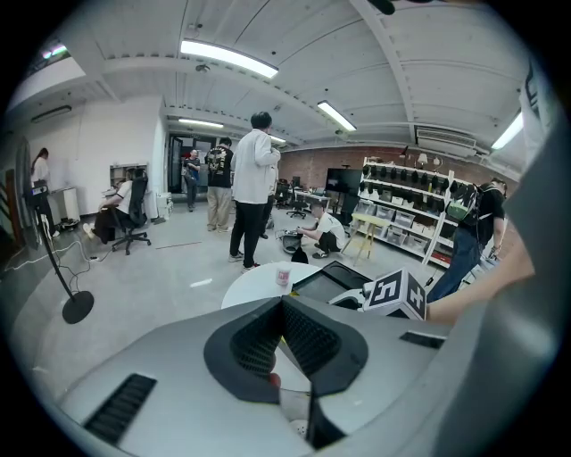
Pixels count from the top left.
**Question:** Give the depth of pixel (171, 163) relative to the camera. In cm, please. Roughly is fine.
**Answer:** Estimated at 383 cm.

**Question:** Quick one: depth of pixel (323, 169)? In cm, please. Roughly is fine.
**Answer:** Depth: 441 cm.

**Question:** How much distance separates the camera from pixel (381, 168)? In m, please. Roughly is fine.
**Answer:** Around 2.60 m.

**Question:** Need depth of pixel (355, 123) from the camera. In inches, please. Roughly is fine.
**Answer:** It's about 107 in away.

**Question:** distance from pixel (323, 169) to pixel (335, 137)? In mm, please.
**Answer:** ~1137 mm

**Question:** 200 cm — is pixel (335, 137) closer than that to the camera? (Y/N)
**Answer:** N.

